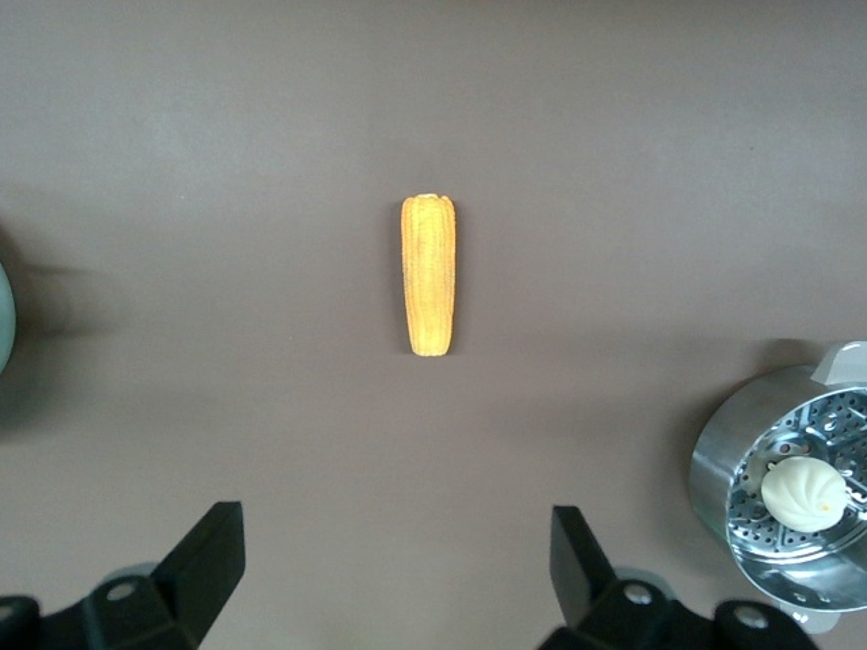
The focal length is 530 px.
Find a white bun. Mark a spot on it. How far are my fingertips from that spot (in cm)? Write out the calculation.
Where the fingertips would meet: pixel (402, 517), depth ≈ 16.4 cm
White bun: pixel (804, 492), depth ≈ 54.5 cm
Forward = object depth - fingertip depth = 54.5 - 16.4 = 38.1 cm
Right of the fingertips ≈ 39.6 cm
Down from the fingertips ≈ 11.4 cm
Straight-line distance = √(forward² + right² + down²) = √(38.1² + 39.6² + 11.4²) = 56.1 cm
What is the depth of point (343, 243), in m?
0.526
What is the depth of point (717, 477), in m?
0.526
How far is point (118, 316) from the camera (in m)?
0.539
